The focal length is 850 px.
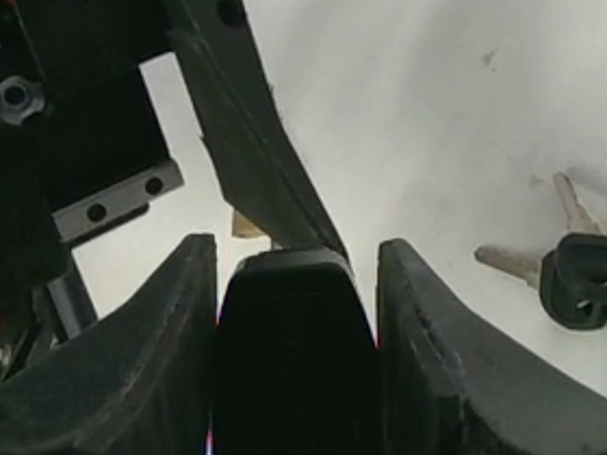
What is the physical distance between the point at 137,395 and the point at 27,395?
0.010m

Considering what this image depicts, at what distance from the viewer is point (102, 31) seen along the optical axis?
23.8cm

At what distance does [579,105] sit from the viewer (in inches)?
11.85

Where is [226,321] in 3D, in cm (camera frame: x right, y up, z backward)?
(-1.2, -1.5, -13.6)

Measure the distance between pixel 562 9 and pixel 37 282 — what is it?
21.2cm

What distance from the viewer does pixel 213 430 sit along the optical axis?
11.2cm

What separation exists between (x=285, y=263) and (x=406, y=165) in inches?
9.05

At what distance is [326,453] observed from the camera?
13.7 centimetres

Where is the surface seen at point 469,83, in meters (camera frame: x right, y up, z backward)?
(0.068, 0.059, -0.345)

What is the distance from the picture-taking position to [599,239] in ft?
0.886

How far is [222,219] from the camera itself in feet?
1.516

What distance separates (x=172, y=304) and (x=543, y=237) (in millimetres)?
218

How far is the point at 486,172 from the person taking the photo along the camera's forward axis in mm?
327

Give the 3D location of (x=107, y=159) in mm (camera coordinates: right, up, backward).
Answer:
(-61, 21, -263)

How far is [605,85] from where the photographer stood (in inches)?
11.56

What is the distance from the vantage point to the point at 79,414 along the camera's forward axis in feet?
0.243

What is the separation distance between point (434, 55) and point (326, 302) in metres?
0.249

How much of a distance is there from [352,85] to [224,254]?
115 mm
